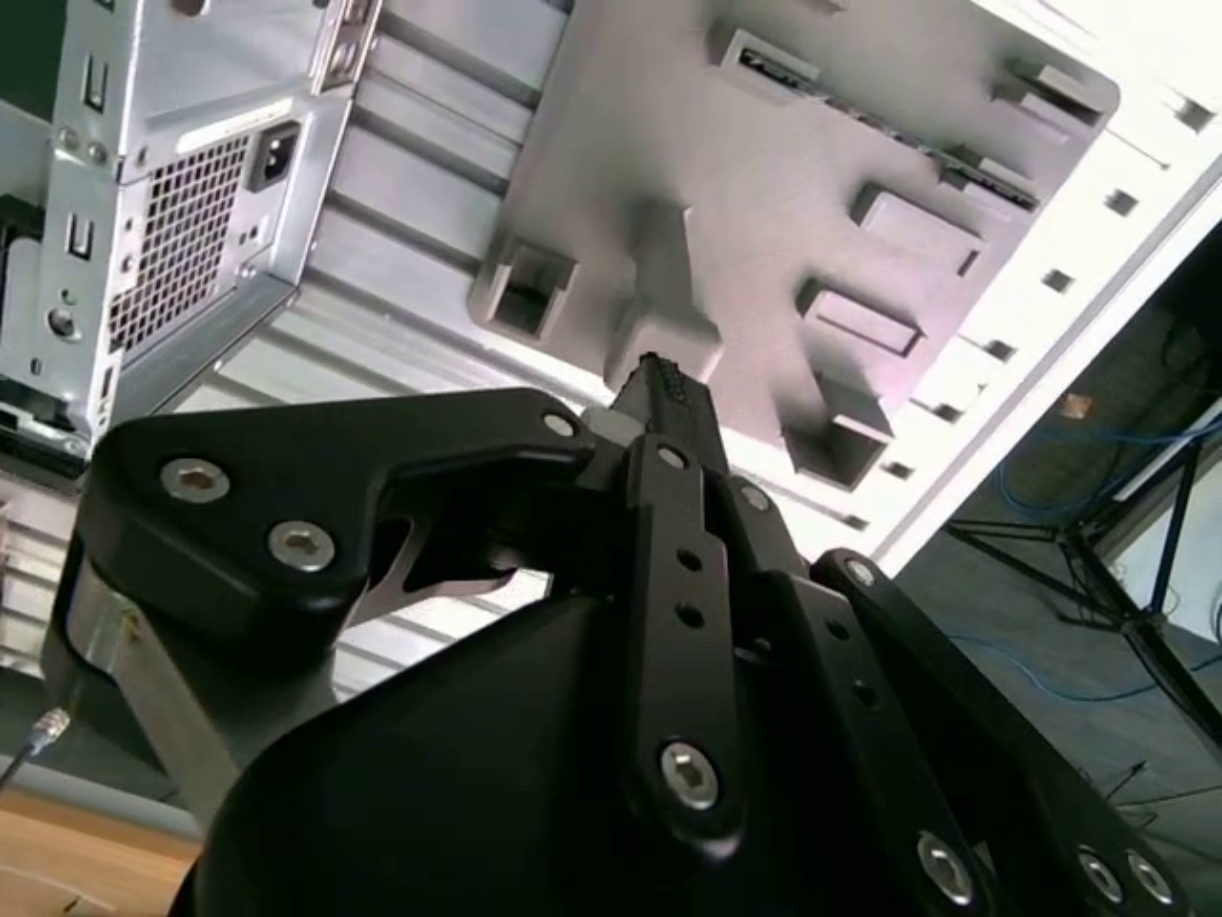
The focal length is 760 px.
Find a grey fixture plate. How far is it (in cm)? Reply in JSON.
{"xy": [642, 123], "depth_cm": 31.6}
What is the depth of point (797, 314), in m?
0.357
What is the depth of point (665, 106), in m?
0.313
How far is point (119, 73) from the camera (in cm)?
16.2
